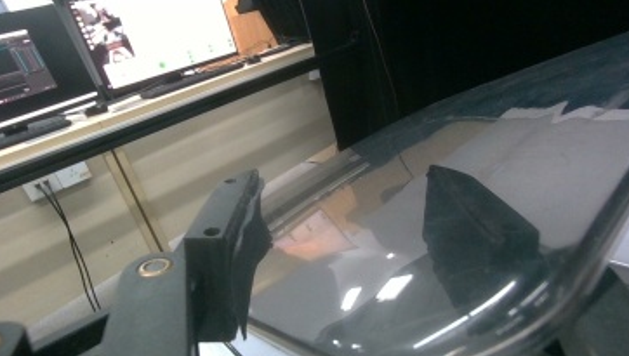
Relative to the camera, the point at column 270, row 26 sits at a depth of 2.00 m.
Along the camera's viewing axis, the point at column 211, row 52 is 1.67 m out.
The point at column 158, row 96 sits 1.39 m from the camera.
